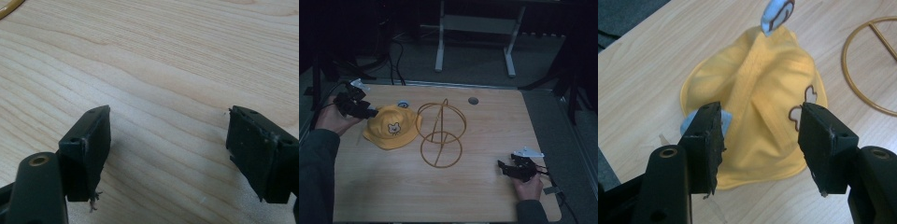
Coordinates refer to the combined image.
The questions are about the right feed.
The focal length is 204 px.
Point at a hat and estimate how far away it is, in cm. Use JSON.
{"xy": [764, 93], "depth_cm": 18.6}
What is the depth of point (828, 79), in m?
0.294
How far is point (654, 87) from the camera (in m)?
0.318
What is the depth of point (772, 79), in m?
0.185
